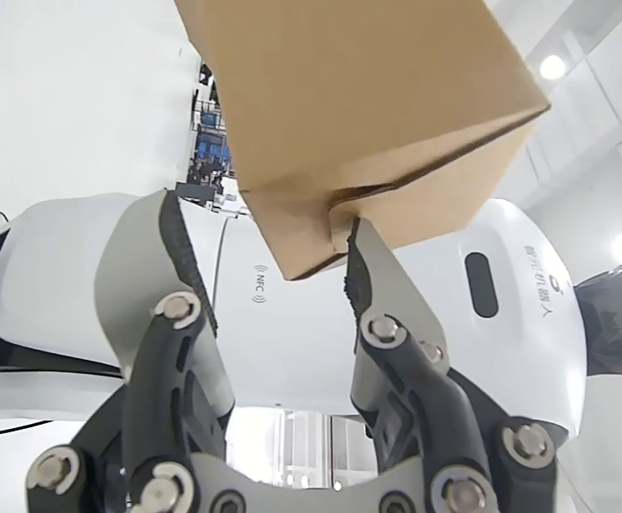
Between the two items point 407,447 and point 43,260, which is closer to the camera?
point 407,447

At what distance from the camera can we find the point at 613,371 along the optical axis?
52.4 cm

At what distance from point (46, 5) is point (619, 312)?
2.35 metres

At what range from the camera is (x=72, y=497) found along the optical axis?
6.5 cm

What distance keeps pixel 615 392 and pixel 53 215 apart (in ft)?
17.25

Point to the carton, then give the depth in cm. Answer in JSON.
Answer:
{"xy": [343, 57], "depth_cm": 10.9}

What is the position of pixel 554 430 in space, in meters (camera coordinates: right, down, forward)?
(0.244, 0.174, 0.397)

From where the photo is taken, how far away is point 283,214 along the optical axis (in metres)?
0.11

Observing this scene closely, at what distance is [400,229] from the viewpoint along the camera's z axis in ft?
0.49

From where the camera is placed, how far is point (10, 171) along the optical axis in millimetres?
1676

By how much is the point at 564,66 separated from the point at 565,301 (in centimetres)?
582.5

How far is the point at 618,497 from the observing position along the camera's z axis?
4.01 metres

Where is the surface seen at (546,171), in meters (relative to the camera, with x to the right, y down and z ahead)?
(3.055, -1.103, 5.022)

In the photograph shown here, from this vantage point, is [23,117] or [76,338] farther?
[23,117]

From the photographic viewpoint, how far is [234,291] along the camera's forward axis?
38.1 centimetres

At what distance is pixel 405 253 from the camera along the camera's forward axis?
42.8 cm

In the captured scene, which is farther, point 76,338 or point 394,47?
point 76,338

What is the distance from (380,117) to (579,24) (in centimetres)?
624.9
